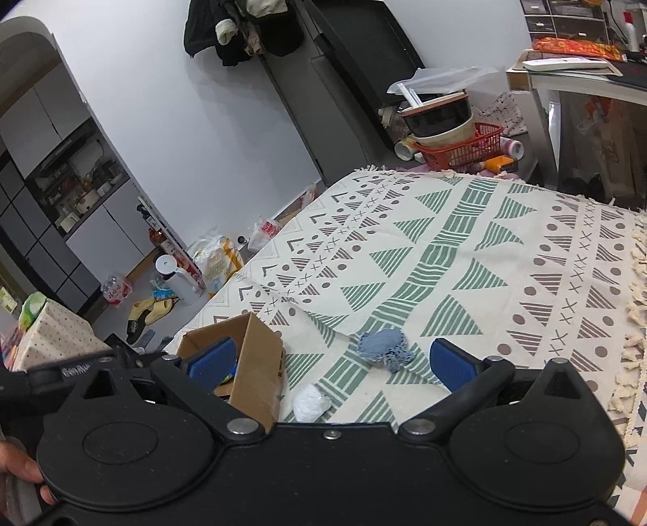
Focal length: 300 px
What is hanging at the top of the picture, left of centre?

Dark clothing

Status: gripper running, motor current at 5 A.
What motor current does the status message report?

The motor current is reported as 5 A.

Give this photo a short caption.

Gripper above a cluttered room

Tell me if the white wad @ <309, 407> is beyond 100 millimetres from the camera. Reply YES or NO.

YES

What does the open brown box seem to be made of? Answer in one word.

Cardboard

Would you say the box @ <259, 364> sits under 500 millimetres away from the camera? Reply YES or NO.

YES

